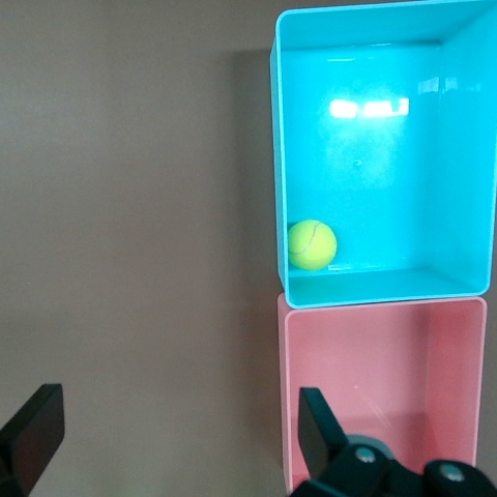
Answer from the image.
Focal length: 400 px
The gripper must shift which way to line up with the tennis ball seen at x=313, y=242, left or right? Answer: right
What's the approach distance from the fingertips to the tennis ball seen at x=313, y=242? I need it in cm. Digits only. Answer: 33.9
